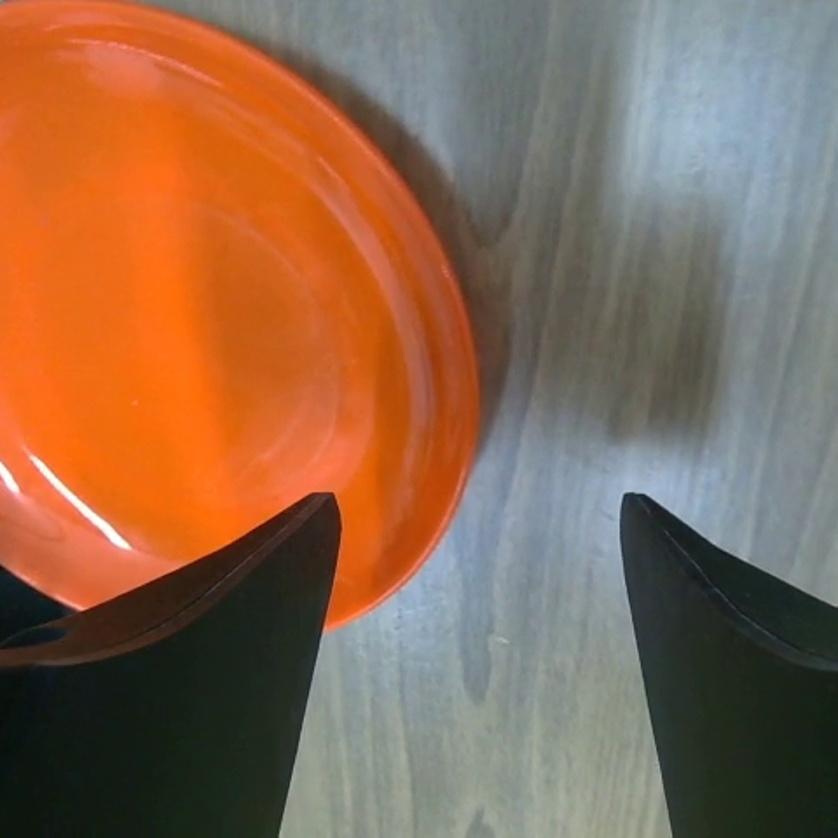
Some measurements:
Operator: Which way is the orange plate at (205, 318) from the gripper, left or right?
Robot: Left for the orange plate at (205, 318).
Operator: How deep is the orange plate at (205, 318) relative to the fingertips, in the gripper's pointing direction?
Robot: Still 4.3 cm.
